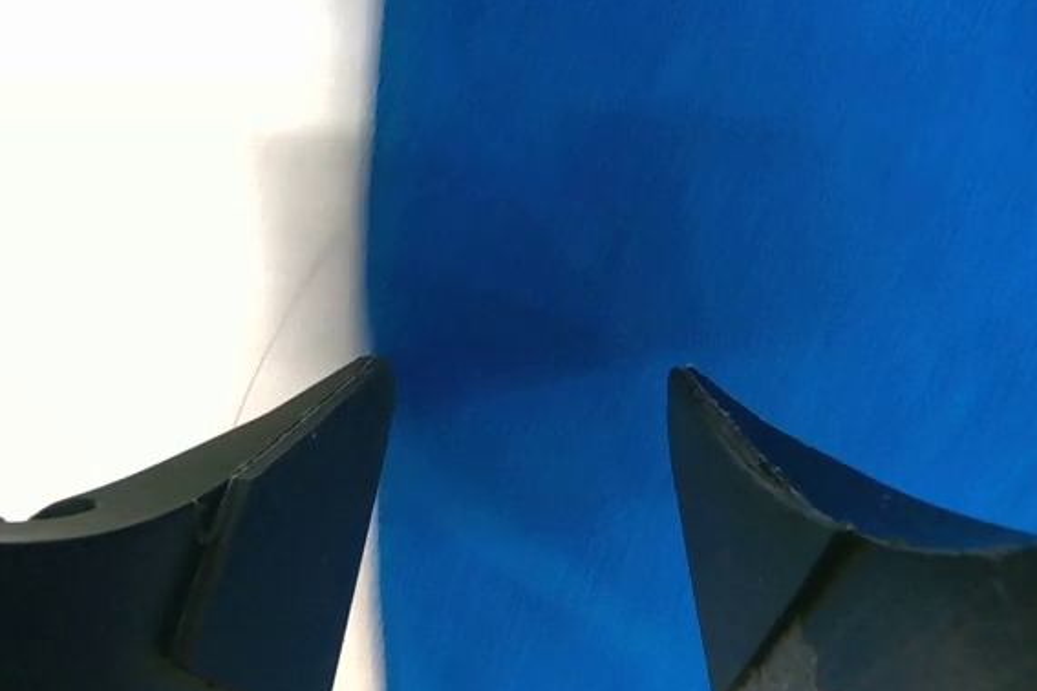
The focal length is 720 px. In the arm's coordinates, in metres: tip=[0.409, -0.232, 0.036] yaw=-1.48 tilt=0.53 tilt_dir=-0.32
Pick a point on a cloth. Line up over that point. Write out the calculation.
Cloth: at (780, 123)
Where the gripper would land: (514, 347)
Offset right in the image ≈ 0.056 m
Offset up in the image ≈ 0.049 m
Image right, in the arm's axes = (cos(yaw), sin(yaw)) = (cos(-1.48), sin(-1.48)) = (0.091, -0.996)
Image up, in the arm's axes = (-sin(yaw), cos(yaw)) = (0.996, 0.091)
Move = offset right × image right + offset up × image up = 0.056 × (0.091, -0.996) + 0.049 × (0.996, 0.091) = (0.054, -0.051) m
Target = tip + move = (0.409, -0.232) + (0.054, -0.051) = (0.463, -0.283) m
Length of the move = √(0.054² + (-0.051)²) = 0.074 m
Already lined up (within 0.02 m)? 0.074 ≥ 0.02, so no
